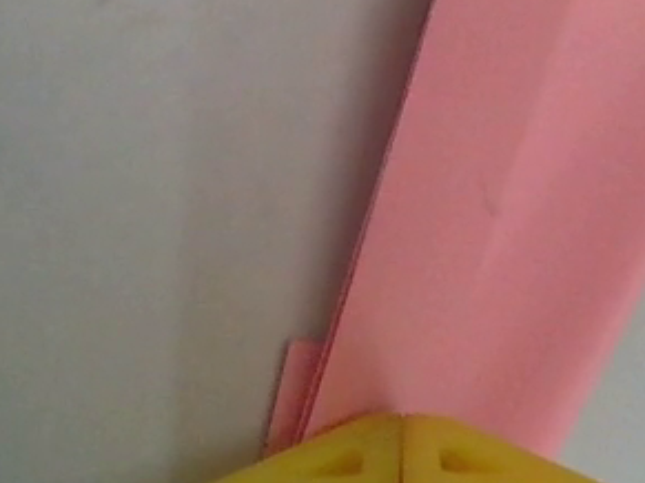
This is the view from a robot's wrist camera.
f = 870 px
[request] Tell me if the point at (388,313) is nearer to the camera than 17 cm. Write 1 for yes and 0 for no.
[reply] 1
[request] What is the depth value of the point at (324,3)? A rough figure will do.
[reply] roughly 8 cm
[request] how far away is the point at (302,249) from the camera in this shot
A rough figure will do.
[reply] roughly 9 cm
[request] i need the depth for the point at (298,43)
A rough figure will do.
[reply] roughly 8 cm
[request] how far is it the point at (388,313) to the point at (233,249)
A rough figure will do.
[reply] roughly 2 cm
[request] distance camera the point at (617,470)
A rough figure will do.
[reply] roughly 12 cm
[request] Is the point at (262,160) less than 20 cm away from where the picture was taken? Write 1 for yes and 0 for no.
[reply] 1
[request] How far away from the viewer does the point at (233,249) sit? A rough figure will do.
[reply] roughly 8 cm
